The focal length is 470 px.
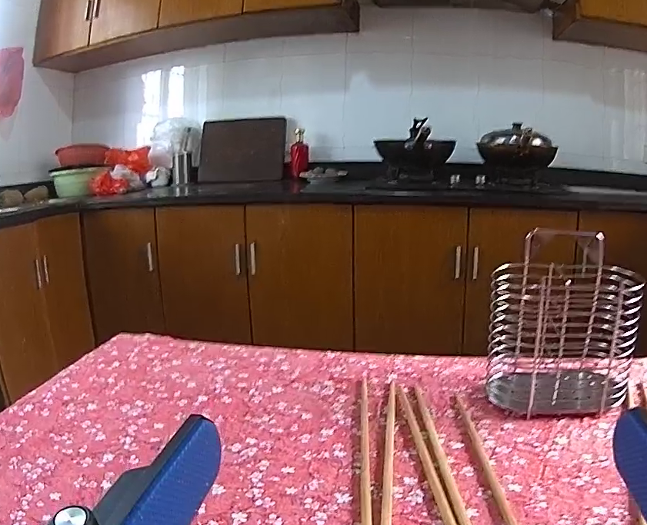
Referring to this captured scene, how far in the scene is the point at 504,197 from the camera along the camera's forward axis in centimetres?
144.4

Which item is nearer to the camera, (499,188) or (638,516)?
(638,516)

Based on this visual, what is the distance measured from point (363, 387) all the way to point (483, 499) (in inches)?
7.84

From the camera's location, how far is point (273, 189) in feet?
5.633

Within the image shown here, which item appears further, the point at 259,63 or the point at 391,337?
the point at 259,63

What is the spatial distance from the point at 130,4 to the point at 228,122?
0.760 m

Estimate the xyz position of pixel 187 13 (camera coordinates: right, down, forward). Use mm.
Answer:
(-614, -1029, 1746)

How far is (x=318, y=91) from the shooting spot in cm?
206.4

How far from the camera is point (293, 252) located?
1.621 m

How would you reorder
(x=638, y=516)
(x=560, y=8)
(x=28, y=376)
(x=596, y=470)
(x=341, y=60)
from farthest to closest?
1. (x=341, y=60)
2. (x=560, y=8)
3. (x=28, y=376)
4. (x=596, y=470)
5. (x=638, y=516)

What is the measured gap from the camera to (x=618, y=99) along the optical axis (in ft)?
5.807

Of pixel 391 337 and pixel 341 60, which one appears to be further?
pixel 341 60

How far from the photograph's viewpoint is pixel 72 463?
0.339 metres

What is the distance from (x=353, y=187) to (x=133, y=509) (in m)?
1.637

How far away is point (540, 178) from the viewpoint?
1.902 m

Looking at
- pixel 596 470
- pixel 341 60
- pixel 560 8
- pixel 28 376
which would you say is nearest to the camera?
pixel 596 470

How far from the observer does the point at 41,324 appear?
1546 mm

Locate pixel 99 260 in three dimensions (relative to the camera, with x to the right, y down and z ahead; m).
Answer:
(-0.931, -0.013, 1.806)

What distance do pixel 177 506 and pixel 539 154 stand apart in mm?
1753

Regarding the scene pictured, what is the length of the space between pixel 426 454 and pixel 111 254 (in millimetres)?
1726

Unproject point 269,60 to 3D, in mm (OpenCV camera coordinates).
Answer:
(-283, -940, 2085)

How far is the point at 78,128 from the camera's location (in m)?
2.363

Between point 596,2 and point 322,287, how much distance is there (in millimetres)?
1509
